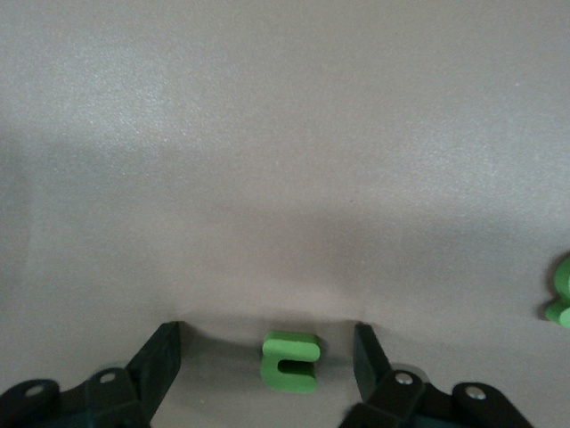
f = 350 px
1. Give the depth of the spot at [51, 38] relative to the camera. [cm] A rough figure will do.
I'd say 14cm.
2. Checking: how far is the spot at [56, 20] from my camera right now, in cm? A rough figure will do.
13cm from the camera.
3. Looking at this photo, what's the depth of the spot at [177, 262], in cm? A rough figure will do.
It's 15cm away.
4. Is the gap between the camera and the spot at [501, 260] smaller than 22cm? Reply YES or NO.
YES
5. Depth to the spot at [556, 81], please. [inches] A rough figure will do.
It's roughly 5in from the lens.
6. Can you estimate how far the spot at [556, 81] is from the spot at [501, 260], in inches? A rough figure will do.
Close to 3in.
